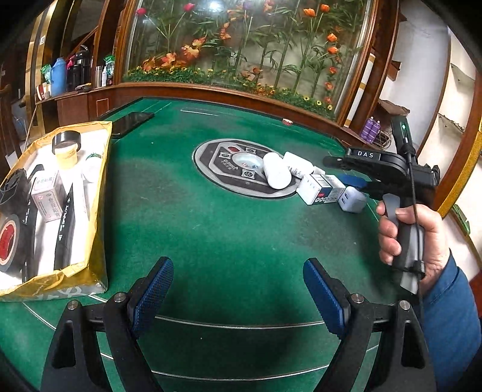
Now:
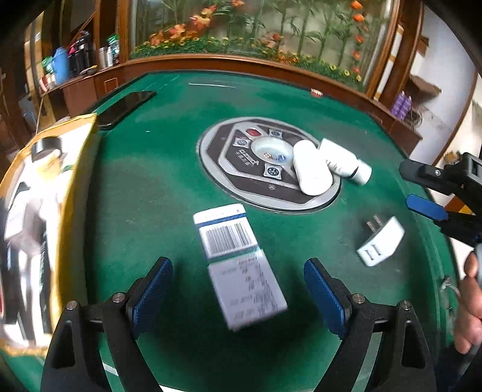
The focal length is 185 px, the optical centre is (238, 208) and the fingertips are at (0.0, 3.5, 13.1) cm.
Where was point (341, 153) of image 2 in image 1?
[300, 161]
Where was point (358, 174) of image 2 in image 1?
[313, 175]
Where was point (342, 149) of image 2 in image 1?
[301, 158]
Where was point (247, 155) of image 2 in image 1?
[229, 163]
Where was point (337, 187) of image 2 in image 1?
[297, 185]
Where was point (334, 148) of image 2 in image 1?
[295, 158]
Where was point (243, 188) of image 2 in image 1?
[227, 182]
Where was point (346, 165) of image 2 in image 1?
[304, 170]
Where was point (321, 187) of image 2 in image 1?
[283, 183]
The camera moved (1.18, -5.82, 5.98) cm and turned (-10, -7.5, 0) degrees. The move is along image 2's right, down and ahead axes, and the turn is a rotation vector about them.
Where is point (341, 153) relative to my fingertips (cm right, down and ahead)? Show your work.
Same point in image 1: (300, 161)
Lens distortion: too large to triangulate
Depth: about 19.9 cm
Right of the camera: about 13.0 cm
Down from the camera: about -6.9 cm
From the fingertips = (right, down, depth) - fingertips = (13.0, -6.9, 19.9) - (0.0, 3.5, 13.1) = (13.0, -10.4, 6.8) cm
Between the fingers? no
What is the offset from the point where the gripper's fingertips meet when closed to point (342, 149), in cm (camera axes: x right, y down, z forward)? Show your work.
Same point in image 1: (301, 158)
Lens distortion: too large to triangulate
Depth: about 20.3 cm
Right of the camera: about 13.5 cm
Down from the camera: about -7.6 cm
From the fingertips = (right, down, depth) - fingertips = (13.5, -7.6, 20.3) - (0.0, 3.5, 13.1) = (13.5, -11.1, 7.2) cm
Between the fingers? no
